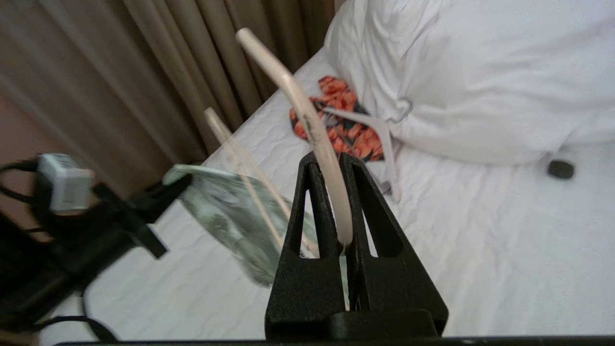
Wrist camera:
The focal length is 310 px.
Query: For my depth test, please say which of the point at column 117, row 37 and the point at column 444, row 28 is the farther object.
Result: the point at column 117, row 37
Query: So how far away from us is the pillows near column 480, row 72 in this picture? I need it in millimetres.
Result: 771 millimeters
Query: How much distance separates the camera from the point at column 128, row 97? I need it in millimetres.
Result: 1544 millimeters
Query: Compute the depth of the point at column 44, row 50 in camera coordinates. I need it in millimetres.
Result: 1249 millimeters
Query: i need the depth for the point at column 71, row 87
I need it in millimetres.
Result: 1373 millimeters
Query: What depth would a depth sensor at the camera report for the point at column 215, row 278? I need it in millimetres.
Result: 831 millimeters
